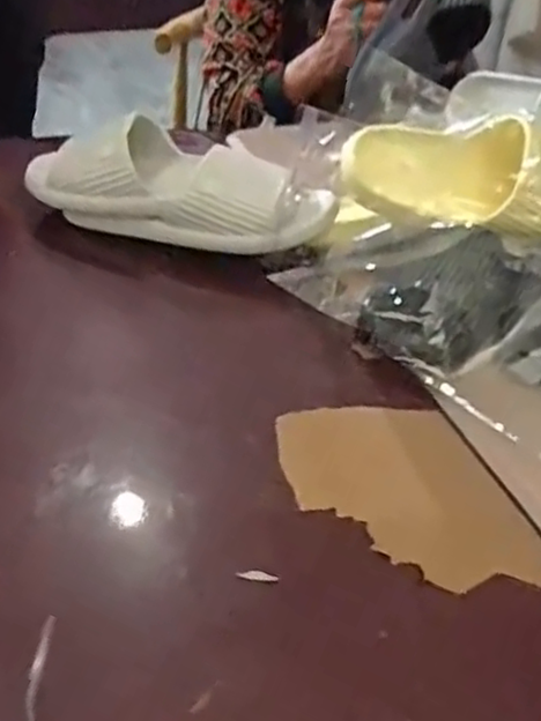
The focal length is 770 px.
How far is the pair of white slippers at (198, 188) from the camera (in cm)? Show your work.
Opposite edges: (33, 158), (324, 231)
True size ≈ 29.0 cm
Size in the image = √((324 - 33)² + (231 - 158)²) = 300 px
Distance = focal length × true size / size in the image = 770 × 29.0 / 300 = 74.4 cm
